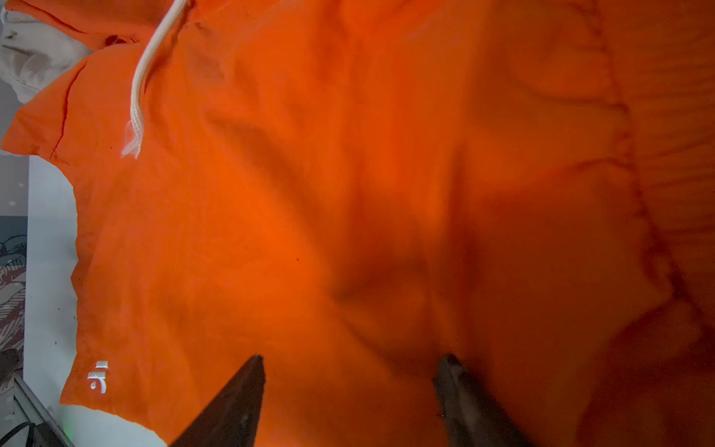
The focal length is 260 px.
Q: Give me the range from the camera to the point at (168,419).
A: About 17.5 centimeters
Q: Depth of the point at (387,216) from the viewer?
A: About 10.9 centimeters
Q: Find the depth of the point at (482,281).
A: About 9.9 centimeters
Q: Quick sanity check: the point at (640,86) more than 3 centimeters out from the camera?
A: Yes
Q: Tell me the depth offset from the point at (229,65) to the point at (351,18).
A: About -3.4 centimeters
